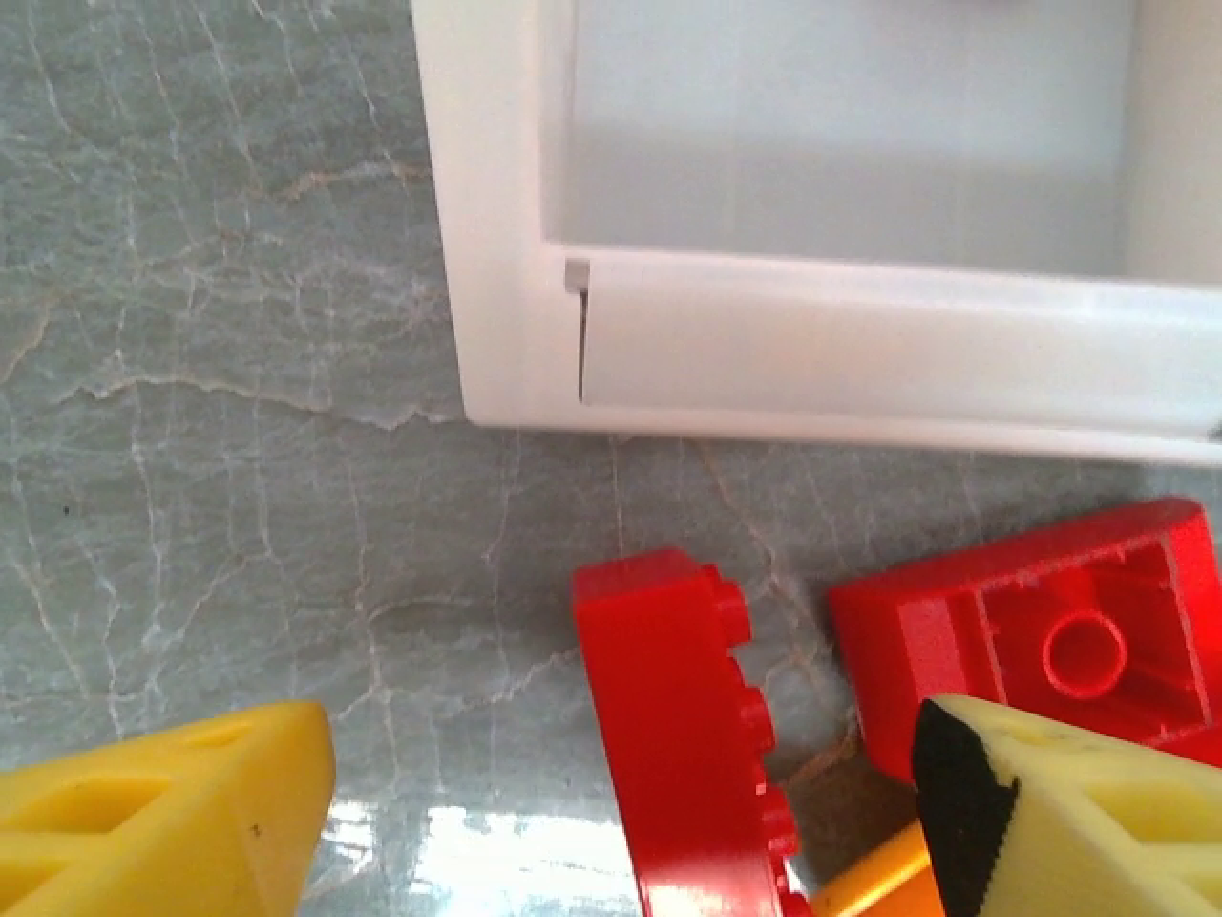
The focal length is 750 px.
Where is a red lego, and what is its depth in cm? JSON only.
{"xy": [711, 831], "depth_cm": 10.2}
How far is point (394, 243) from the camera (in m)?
0.129
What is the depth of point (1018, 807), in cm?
6.6
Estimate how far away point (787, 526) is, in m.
0.133
